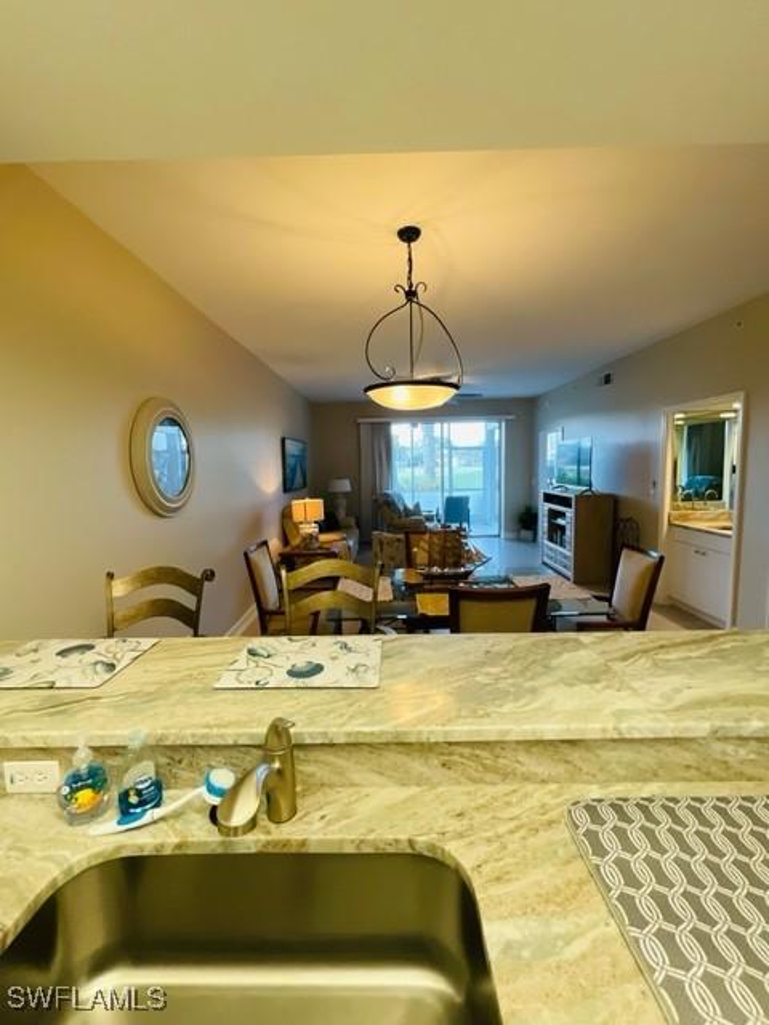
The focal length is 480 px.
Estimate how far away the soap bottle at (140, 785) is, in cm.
83.3
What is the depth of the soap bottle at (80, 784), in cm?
81.2
